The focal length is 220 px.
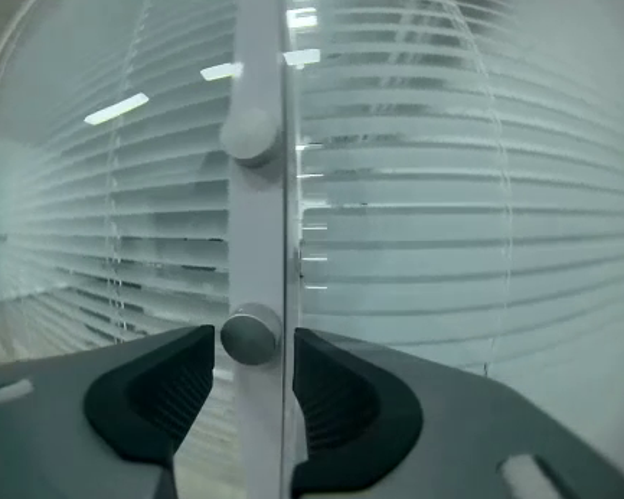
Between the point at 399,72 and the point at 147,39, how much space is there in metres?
0.257

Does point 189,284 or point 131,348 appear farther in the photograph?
point 189,284

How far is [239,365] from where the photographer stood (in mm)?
126

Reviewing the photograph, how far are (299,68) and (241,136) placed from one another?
8.8cm

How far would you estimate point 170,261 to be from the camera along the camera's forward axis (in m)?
0.154

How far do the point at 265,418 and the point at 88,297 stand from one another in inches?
9.24

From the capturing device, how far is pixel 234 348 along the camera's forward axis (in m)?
0.111

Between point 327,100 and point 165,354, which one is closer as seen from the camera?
point 165,354

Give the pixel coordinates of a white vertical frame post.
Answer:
(261,10)

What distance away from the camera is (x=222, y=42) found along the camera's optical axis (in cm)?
12.7

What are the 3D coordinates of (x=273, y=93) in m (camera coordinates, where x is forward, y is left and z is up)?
(0.108, 0.019, 0.092)

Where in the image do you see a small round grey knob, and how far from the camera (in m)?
(250,339), 0.113 m

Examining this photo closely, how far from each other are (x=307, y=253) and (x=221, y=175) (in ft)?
0.275

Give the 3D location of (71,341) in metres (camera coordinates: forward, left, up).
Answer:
(0.175, 0.317, -0.140)

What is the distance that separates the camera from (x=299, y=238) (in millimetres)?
140

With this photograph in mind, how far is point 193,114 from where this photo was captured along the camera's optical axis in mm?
138

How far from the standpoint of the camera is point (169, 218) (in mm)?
149

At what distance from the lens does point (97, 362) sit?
0.039 metres
